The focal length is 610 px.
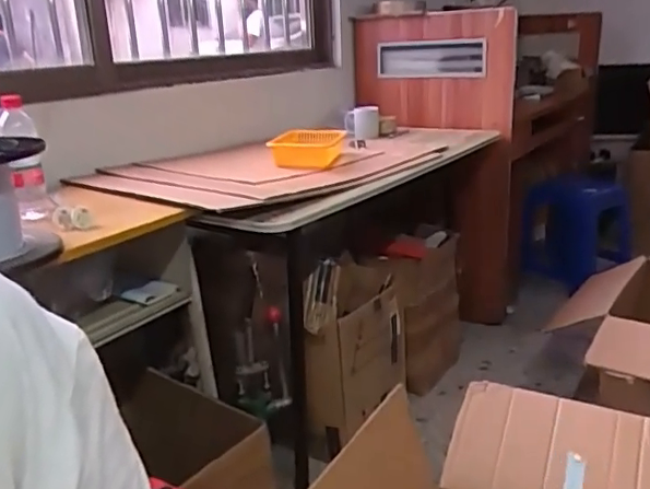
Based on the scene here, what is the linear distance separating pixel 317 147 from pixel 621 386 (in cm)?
94.9

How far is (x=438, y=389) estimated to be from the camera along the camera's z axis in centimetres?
193.6

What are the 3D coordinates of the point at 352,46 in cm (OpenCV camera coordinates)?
(11.5, -83.5, 254.7)

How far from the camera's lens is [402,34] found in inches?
88.96

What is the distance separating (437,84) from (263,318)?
123.0cm

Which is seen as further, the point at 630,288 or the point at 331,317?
the point at 630,288

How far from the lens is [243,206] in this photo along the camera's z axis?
1.200 meters

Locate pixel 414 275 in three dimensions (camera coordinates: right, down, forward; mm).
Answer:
(269, 92, 1826)

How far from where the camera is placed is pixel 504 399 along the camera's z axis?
1.114 m

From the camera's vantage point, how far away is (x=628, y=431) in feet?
3.308

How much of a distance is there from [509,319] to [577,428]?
142.9 centimetres

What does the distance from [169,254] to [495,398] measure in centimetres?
70.7

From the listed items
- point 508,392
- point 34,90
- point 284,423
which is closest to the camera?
point 508,392

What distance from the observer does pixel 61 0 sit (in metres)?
1.579

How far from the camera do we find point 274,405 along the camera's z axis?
1432 mm

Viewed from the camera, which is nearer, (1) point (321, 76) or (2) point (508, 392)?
(2) point (508, 392)

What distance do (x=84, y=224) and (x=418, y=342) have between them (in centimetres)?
114.8

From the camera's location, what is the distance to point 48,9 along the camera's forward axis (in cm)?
159.3

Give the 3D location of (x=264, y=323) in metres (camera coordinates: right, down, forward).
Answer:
(-0.145, 0.190, 1.471)

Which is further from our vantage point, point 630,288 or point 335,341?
point 630,288

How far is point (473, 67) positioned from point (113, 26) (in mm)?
1204

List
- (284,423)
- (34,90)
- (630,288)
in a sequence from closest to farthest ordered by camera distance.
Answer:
(34,90) → (284,423) → (630,288)

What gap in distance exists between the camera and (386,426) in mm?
905
